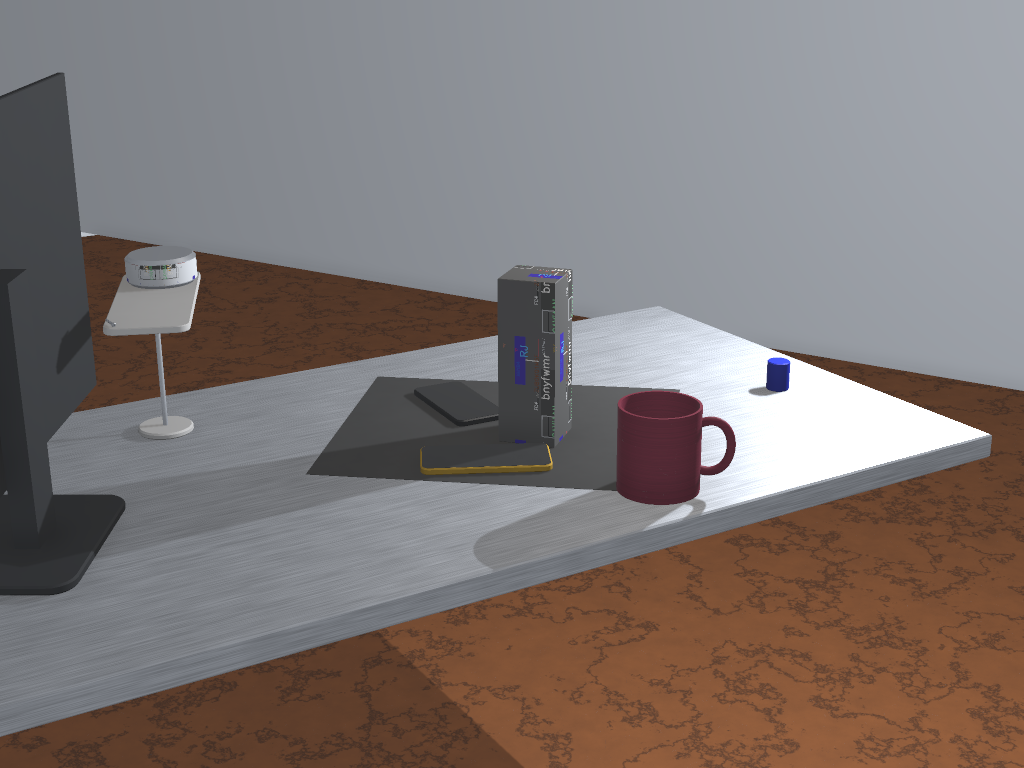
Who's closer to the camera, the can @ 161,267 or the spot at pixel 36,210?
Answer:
spot at pixel 36,210
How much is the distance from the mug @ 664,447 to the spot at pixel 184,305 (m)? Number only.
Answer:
0.6
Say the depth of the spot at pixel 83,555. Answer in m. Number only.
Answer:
1.4
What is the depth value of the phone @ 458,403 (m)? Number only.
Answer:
1.8
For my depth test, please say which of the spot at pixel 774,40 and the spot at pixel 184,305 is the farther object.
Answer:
spot at pixel 774,40
